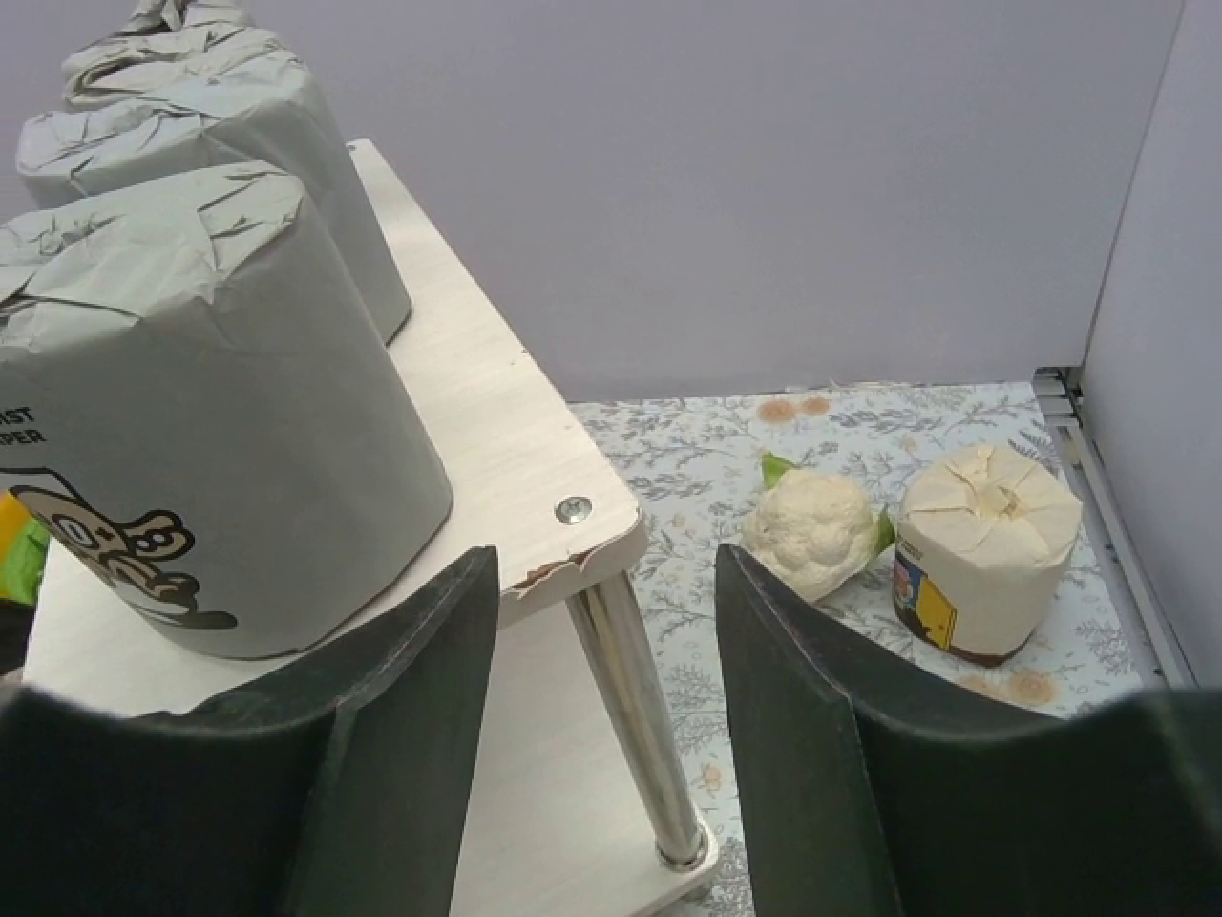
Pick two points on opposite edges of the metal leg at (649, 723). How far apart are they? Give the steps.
True span ≈ 2.5 cm
Opposite edges: (616, 734), (669, 717)
Span in the image = √((669 - 616)² + (734 - 717)²) = 56 px
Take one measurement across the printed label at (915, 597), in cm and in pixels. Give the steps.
True span ≈ 5.6 cm
Opposite edges: (894, 576), (952, 634)
Span in the image = √((952 - 894)² + (634 - 576)²) = 82 px
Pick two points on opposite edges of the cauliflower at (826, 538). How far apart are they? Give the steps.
True span ≈ 9.3 cm
Opposite edges: (770, 487), (860, 570)
Span in the image = √((860 - 770)² + (570 - 487)²) = 122 px
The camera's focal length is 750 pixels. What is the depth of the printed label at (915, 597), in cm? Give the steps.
Distance = focal length · true span / span in the image = 750 · 5.6 / 82 = 51.2 cm
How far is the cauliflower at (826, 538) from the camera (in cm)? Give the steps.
Distance = focal length · true span / span in the image = 750 · 9.3 / 122 = 57.2 cm
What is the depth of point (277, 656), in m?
0.218
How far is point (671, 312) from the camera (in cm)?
78.2
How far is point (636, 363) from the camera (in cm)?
83.1
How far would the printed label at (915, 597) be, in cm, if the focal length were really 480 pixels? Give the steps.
Distance = focal length · true span / span in the image = 480 · 5.6 / 82 = 32.8 cm
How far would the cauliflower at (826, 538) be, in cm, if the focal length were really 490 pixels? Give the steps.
Distance = focal length · true span / span in the image = 490 · 9.3 / 122 = 37.4 cm
